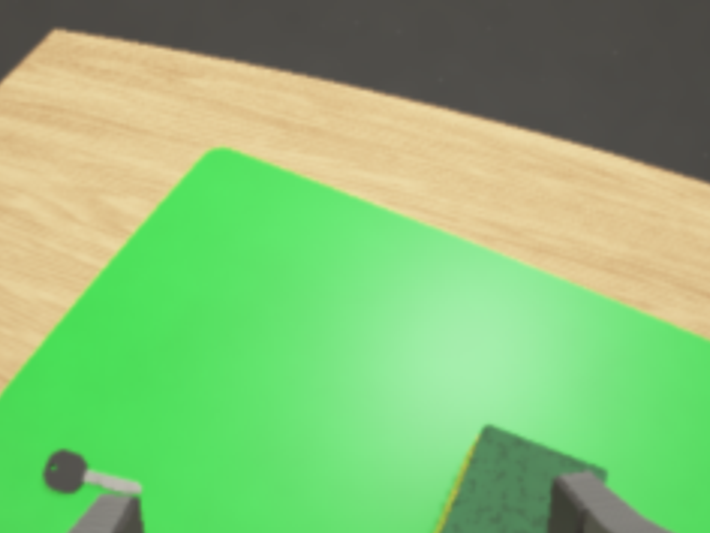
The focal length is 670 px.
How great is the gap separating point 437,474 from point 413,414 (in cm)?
3.9

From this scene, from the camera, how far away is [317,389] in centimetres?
38.4

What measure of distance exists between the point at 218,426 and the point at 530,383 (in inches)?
7.43

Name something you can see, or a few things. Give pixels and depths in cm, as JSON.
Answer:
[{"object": "key", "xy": [79, 474], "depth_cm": 33.3}]

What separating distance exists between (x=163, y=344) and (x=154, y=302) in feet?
0.106

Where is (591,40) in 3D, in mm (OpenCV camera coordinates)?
(890, -828, 2280)

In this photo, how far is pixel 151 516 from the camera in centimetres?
32.8

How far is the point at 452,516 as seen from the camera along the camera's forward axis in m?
0.305

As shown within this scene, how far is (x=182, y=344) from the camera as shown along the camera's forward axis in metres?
0.394

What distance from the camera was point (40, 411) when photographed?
0.356 metres

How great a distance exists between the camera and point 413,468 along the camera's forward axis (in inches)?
14.14

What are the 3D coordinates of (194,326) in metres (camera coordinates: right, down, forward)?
(-0.099, 0.038, 0.402)

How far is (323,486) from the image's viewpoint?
349 millimetres

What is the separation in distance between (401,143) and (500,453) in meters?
0.274

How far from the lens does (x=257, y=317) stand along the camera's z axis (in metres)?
0.410
